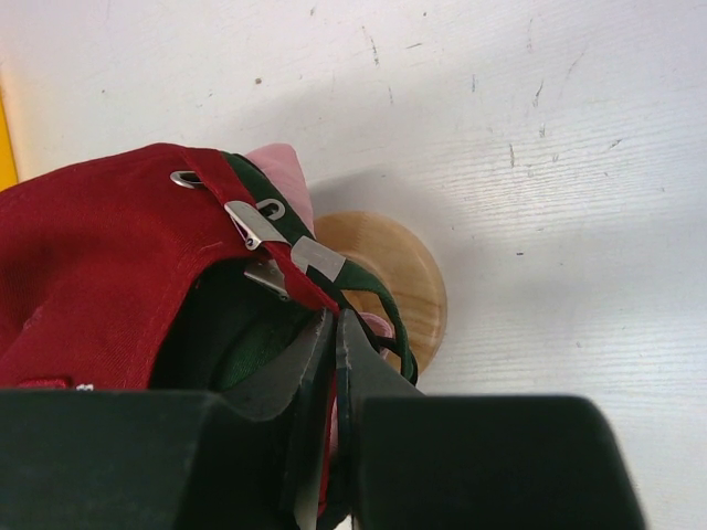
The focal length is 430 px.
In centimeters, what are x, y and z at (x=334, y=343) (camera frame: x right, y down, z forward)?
(-0.5, 2.0, 12.0)

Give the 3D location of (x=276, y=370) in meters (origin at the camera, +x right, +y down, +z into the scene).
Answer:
(-0.016, 0.021, 0.091)

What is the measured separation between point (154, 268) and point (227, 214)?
0.030 metres

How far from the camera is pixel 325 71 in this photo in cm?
35.6

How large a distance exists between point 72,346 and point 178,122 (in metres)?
0.355

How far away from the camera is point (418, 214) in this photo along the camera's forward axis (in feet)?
1.104

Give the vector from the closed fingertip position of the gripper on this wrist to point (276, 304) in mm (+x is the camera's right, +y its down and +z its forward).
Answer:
(-22, -5, 9)

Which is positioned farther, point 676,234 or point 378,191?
point 378,191

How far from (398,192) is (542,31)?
145mm

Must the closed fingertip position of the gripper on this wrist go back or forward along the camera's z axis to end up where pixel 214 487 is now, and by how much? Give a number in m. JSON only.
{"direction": "back", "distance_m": 0.113}

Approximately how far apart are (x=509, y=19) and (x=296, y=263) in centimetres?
25.7

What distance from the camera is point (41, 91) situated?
0.514 meters

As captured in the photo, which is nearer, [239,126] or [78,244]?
[78,244]

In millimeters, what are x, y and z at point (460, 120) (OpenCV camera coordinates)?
(78, -110, 315)

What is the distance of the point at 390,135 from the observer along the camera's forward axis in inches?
13.33

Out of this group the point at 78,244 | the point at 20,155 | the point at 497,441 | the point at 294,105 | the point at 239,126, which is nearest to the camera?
the point at 497,441

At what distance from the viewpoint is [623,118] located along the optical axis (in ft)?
0.894

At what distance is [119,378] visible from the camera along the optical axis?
0.412 ft

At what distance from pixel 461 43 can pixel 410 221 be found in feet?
0.435

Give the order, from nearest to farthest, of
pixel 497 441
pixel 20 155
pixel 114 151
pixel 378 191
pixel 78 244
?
pixel 497 441 → pixel 78 244 → pixel 378 191 → pixel 114 151 → pixel 20 155

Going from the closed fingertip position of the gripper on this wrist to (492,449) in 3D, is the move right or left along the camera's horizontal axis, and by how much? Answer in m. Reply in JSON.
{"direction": "right", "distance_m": 0.016}

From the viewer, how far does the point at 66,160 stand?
508mm

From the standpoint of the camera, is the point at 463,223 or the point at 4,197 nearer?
the point at 4,197

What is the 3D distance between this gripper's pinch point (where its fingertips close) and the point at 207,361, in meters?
0.045

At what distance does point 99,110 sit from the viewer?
0.476 metres

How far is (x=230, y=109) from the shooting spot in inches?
15.78

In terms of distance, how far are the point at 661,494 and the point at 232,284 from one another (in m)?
0.318
